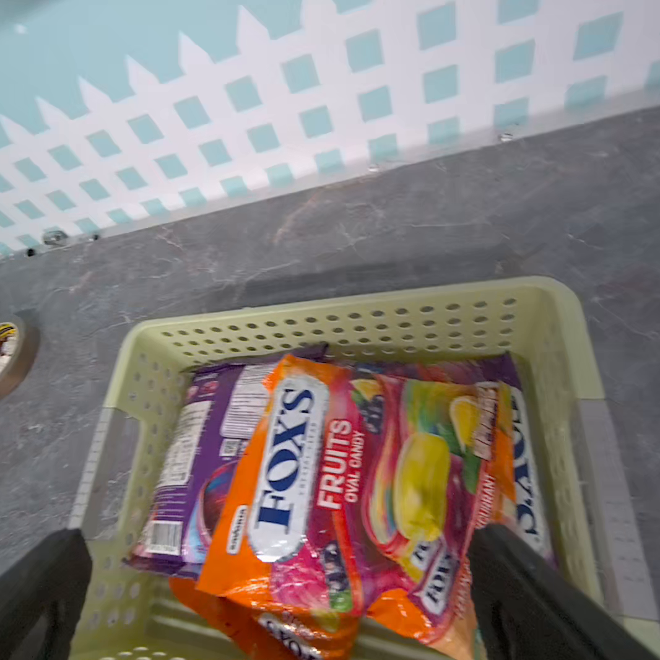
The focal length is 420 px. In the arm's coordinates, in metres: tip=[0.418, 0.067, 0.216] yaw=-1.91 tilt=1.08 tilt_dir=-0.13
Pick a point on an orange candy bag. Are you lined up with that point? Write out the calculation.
Orange candy bag: at (355, 505)
Spot straight below the gripper: (381, 591)
Gap right in the image: about -0.007 m
Gap up in the image: about 0.035 m
Image right, in the arm's axes = (cos(yaw), sin(yaw)) = (cos(-1.91), sin(-1.91)) = (-0.333, -0.943)
Image up, in the arm's axes = (-sin(yaw), cos(yaw)) = (0.943, -0.333)
Move = gap right * image right + gap up * image up = -0.007 * (-0.333, -0.943) + 0.035 * (0.943, -0.333) = (0.035, -0.005) m
New position = tip + move = (0.418, 0.067) + (0.035, -0.005) = (0.453, 0.062) m
Length of the move = sqrt(0.035^2 + (-0.005)^2) = 0.035 m
Lined up (within 0.02 m)? 0.035 >= 0.02, so no
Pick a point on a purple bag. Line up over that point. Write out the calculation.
Purple bag: at (226, 400)
Spot straight below the gripper: (381, 591)
Gap right in the image: about -0.102 m
Gap up in the image: about 0.115 m
Image right, in the arm's axes = (cos(yaw), sin(yaw)) = (cos(-1.91), sin(-1.91)) = (-0.333, -0.943)
Image up, in the arm's axes = (-sin(yaw), cos(yaw)) = (0.943, -0.333)
Move = gap right * image right + gap up * image up = -0.102 * (-0.333, -0.943) + 0.115 * (0.943, -0.333) = (0.142, 0.058) m
New position = tip + move = (0.418, 0.067) + (0.142, 0.058) = (0.560, 0.125) m
Length of the move = sqrt(0.142^2 + 0.058^2) = 0.153 m
Lined up before moving (within 0.02 m)? 0.153 >= 0.02, so no
